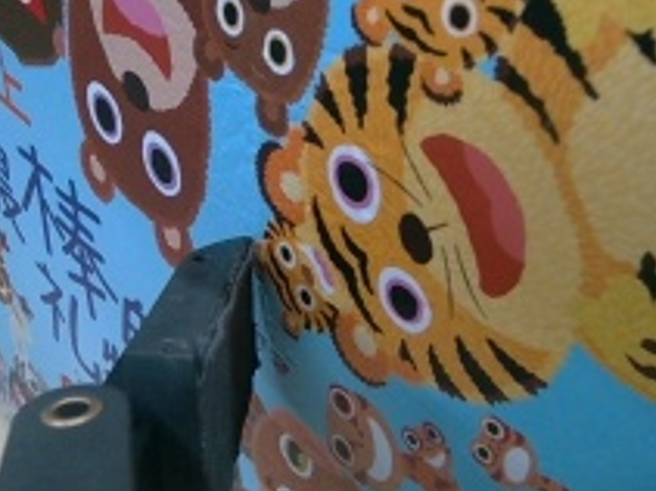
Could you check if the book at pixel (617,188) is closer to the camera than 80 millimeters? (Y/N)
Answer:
Y
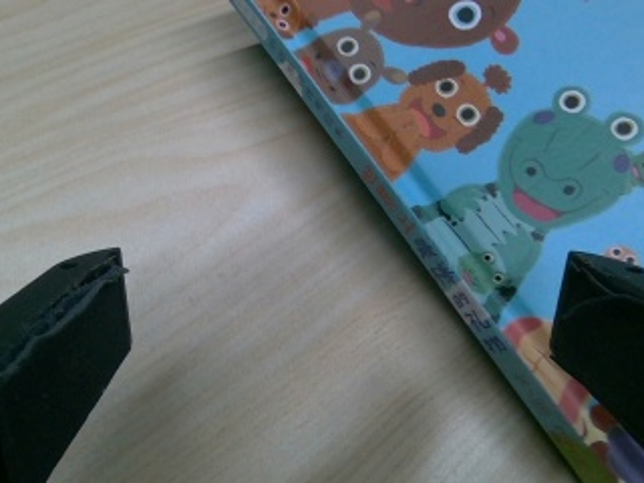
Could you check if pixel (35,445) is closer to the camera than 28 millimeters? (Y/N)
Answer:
N
